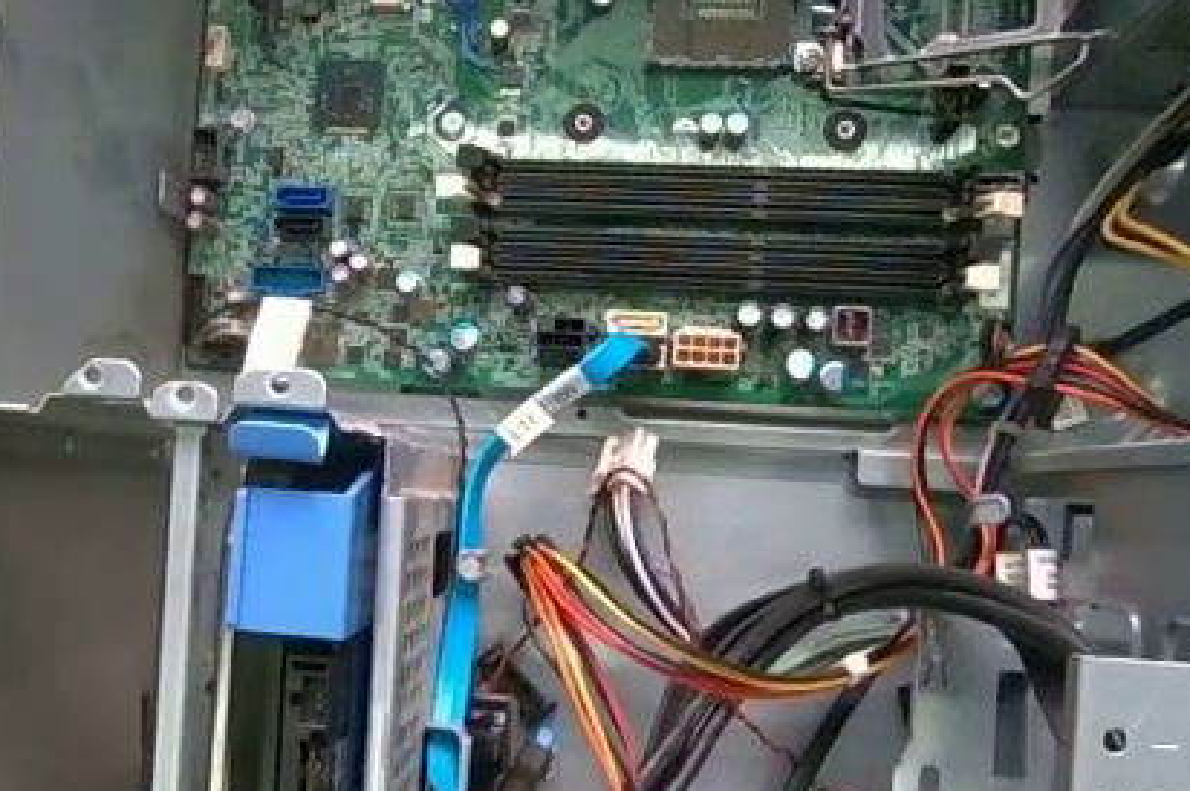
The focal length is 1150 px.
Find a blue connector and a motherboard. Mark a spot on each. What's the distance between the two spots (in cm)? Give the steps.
Blue connector: at (296, 197), depth ≈ 34.5 cm
Motherboard: at (674, 56), depth ≈ 33.4 cm
Gap across the image ≈ 11.9 cm
Depth gap = 34.5 - 33.4 = 1.1 cm
Straight-line distance = √(gap across the image² + depth gap²) = √(11.9² + 1.1²) = 12.0 cm
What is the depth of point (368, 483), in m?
0.215
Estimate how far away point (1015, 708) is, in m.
0.279
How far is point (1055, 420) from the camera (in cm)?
28.7
